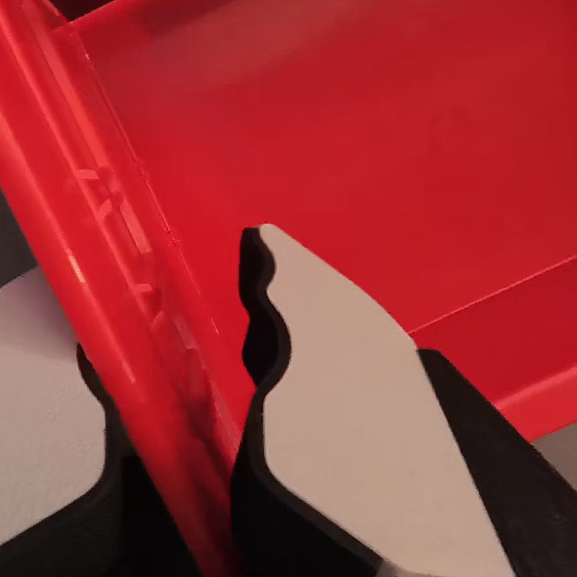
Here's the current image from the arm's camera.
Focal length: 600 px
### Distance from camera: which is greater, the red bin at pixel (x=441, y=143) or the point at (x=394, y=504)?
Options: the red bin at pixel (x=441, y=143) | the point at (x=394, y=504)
the red bin at pixel (x=441, y=143)

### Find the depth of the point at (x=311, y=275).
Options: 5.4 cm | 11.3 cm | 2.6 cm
11.3 cm

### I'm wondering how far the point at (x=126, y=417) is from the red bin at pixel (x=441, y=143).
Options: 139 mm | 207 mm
139 mm

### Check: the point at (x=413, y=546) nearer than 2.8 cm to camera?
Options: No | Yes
No

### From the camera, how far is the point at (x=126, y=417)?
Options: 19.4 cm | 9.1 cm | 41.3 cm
9.1 cm

